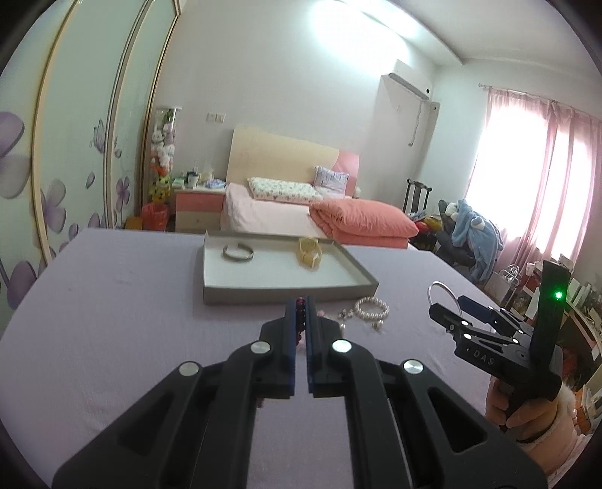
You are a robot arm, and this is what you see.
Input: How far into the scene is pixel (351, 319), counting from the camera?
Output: roughly 37.3 cm
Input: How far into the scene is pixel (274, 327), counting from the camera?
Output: roughly 9.4 cm
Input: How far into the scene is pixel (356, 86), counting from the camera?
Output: roughly 217.1 cm
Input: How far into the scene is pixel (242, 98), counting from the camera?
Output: roughly 187.2 cm
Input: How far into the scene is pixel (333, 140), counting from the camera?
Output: roughly 241.1 cm
